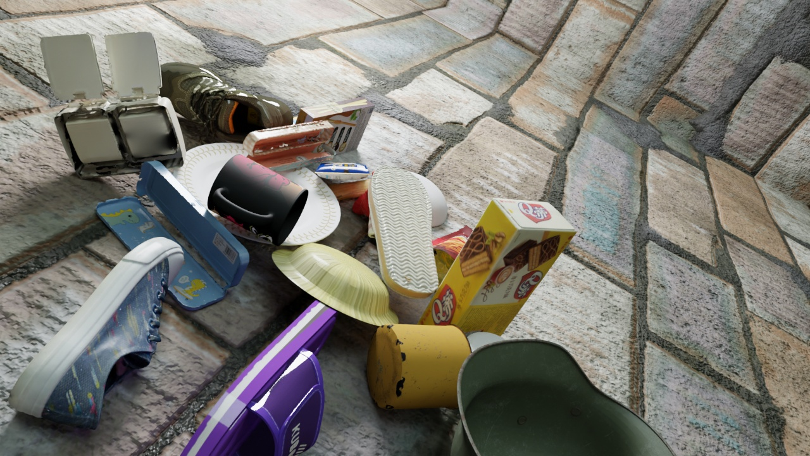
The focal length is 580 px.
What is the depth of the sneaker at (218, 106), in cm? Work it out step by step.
Edge pixels: (160, 67), (292, 123)
Real span parallel to the image plane ≈ 23.1 cm
Apparent span = √((292 − 160)² + (123 − 67)²) = 143 px
Depth = focal length × real span ÷ apparent span = 580 × 23.1 ÷ 143 = 93.7 cm
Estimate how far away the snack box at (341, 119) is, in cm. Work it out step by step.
Edge pixels: (295, 121), (373, 109)
Real span parallel to the image plane ≈ 14.5 cm
Apparent span = √((373 − 295)² + (121 − 109)²) = 79 px
Depth = focal length × real span ÷ apparent span = 580 × 14.5 ÷ 79 = 106.5 cm
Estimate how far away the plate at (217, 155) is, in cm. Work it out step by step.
Edge pixels: (178, 167), (338, 225)
Real span parallel to the image plane ≈ 24.7 cm
Apparent span = √((338 − 178)² + (225 − 167)²) = 170 px
Depth = focal length × real span ÷ apparent span = 580 × 24.7 ÷ 170 = 84.3 cm
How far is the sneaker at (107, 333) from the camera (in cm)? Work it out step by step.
Edge pixels: (181, 247), (39, 418)
Real span parallel to the image plane ≈ 22.2 cm
Apparent span = √((181 − 39)² + (418 − 247)²) = 222 px
Depth = focal length × real span ÷ apparent span = 580 × 22.2 ÷ 222 = 58.0 cm
